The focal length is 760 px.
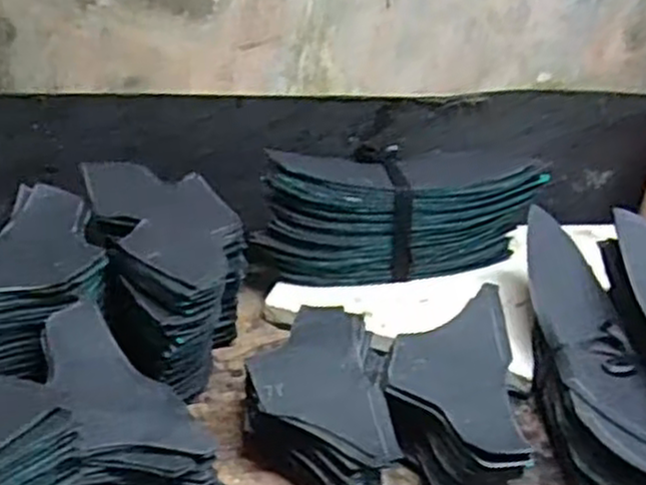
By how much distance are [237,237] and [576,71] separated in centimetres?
38.9

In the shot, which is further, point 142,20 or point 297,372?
point 142,20

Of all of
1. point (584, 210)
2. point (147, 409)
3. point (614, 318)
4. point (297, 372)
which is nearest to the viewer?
point (147, 409)

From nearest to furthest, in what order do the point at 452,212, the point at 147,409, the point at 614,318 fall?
the point at 147,409, the point at 614,318, the point at 452,212

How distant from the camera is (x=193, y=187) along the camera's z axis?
613 mm

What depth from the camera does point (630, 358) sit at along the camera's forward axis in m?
0.552

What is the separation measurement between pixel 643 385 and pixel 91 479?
37.5 centimetres

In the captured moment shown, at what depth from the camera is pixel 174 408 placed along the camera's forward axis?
1.557 ft

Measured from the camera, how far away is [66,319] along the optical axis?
509mm

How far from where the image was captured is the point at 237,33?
2.131 feet

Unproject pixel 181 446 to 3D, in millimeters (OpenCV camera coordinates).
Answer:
(-85, 122, 450)

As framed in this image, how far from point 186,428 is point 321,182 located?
9.67 inches

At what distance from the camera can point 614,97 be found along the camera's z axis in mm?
743

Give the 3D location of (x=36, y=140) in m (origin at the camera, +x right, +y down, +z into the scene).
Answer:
(-0.253, -0.090, 0.658)

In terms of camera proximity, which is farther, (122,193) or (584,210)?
(584,210)

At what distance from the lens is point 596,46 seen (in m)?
0.735

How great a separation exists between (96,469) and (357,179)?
0.321m

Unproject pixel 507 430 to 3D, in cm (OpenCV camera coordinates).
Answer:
(11.8, 12.0, 48.8)

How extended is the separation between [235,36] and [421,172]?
19.8 cm

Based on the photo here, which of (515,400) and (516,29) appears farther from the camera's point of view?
(516,29)

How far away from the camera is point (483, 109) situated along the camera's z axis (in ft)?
2.382

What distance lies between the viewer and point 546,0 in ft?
2.285

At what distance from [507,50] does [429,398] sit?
0.366 metres
